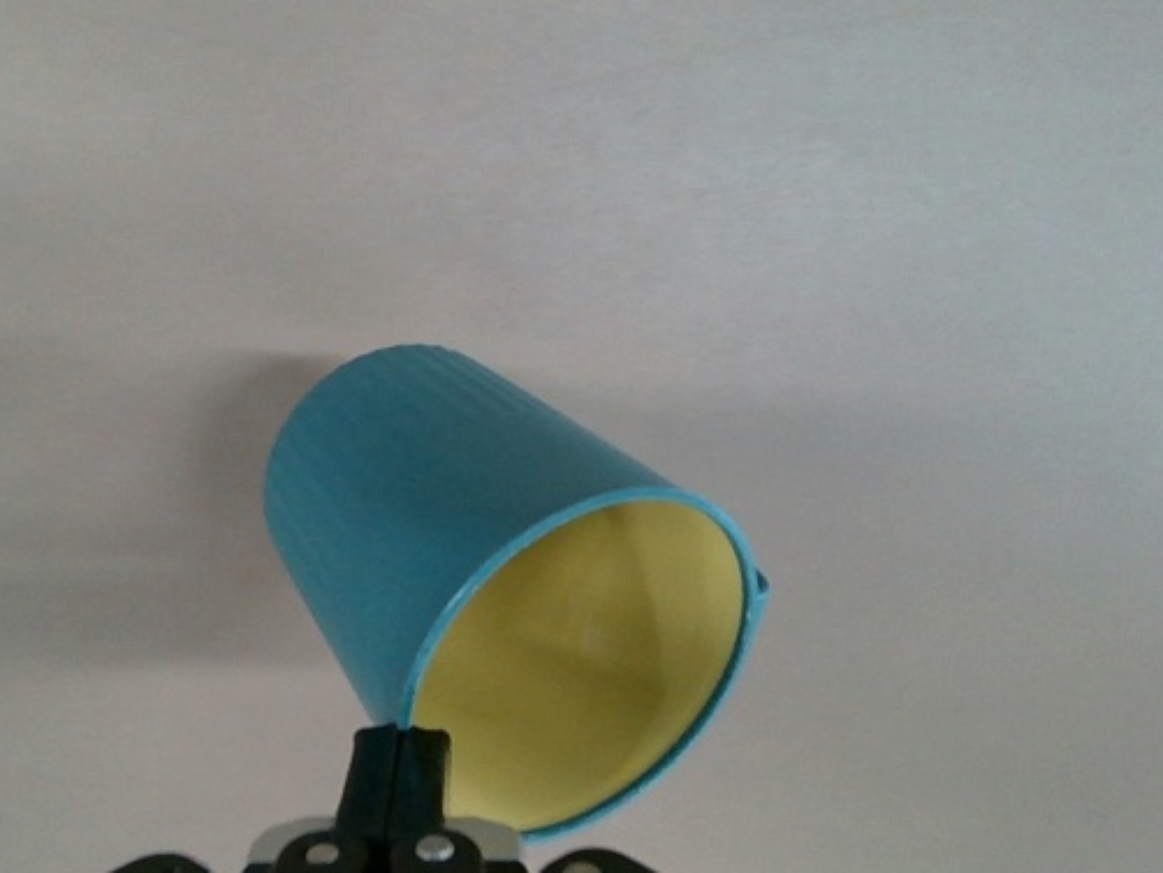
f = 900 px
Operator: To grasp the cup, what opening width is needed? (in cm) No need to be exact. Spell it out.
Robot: Seven centimetres
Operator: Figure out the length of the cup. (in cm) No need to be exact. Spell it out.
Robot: Eleven centimetres
